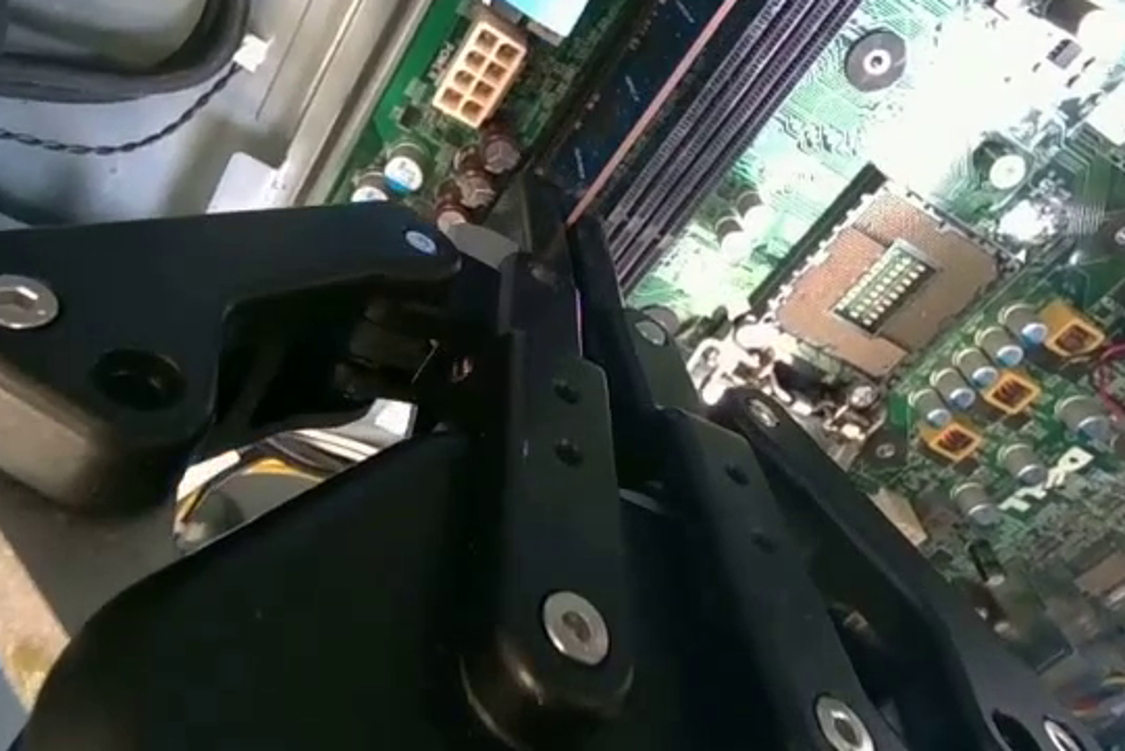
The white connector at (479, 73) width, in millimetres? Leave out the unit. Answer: 11
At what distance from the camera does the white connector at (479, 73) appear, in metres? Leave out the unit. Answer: 0.149
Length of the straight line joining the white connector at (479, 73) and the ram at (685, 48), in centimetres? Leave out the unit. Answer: 3.8
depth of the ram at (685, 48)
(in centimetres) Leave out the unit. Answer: 13.2
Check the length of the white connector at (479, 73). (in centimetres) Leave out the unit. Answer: 2.0
